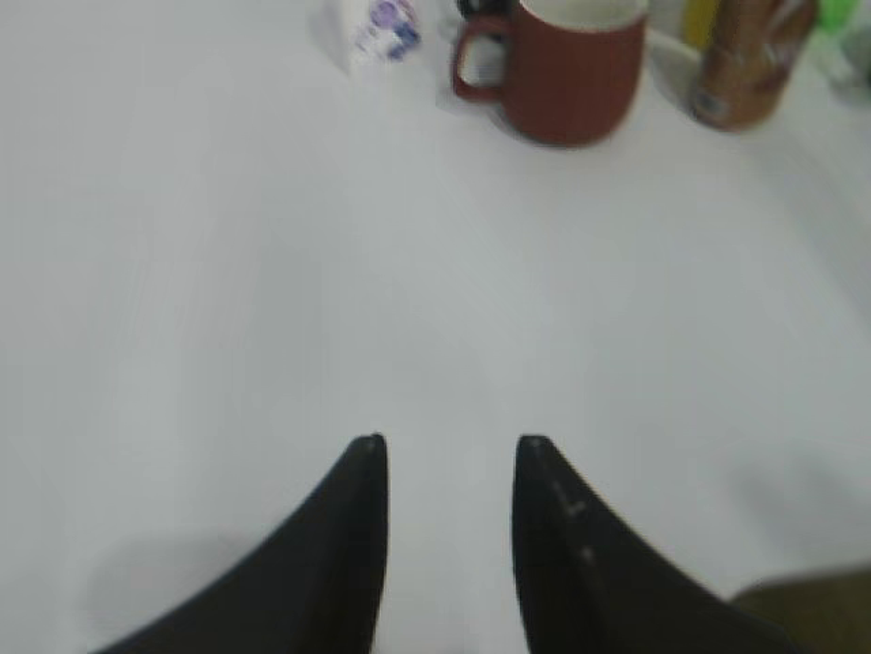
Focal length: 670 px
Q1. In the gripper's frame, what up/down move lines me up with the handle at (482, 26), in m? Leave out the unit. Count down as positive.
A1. -0.086

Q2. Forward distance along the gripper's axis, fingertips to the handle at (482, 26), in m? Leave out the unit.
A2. 0.352

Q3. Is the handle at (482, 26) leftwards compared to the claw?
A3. Nope

